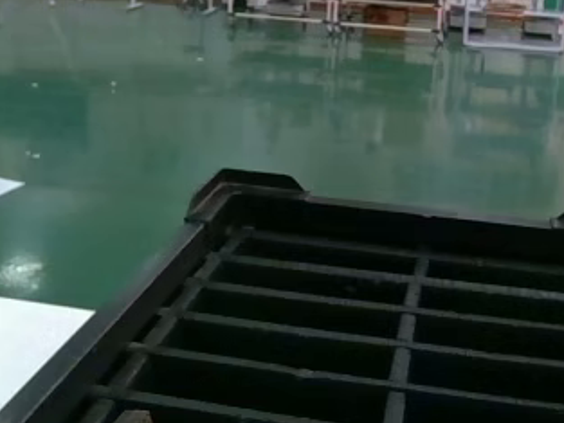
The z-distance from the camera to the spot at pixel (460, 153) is 10.7 ft.
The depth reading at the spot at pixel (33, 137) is 11.3 ft.
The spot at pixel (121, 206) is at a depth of 9.0 ft.
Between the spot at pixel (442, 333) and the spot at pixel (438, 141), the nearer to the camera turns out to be the spot at pixel (442, 333).
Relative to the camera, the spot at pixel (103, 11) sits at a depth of 21.6 ft.
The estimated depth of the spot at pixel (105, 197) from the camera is 9.3 ft.
